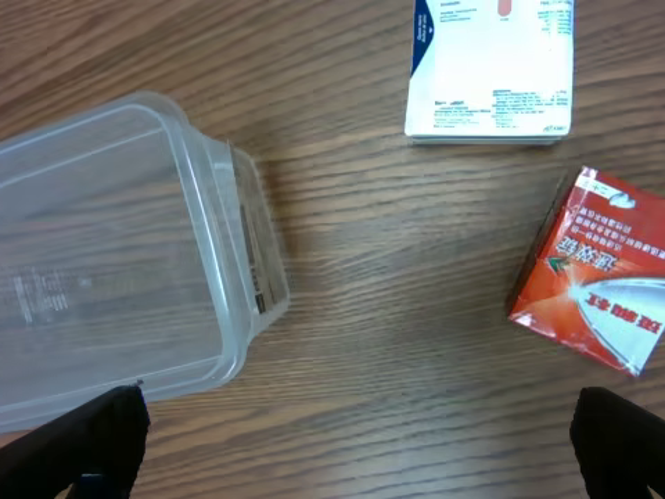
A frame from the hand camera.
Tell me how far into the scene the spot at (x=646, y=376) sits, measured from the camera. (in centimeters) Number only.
24.3
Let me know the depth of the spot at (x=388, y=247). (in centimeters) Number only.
27.4
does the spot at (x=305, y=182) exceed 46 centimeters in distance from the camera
no
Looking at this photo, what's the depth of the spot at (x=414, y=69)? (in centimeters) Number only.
22.7
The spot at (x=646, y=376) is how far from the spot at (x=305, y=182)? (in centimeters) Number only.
22.8
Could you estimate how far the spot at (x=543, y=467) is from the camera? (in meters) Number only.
0.260
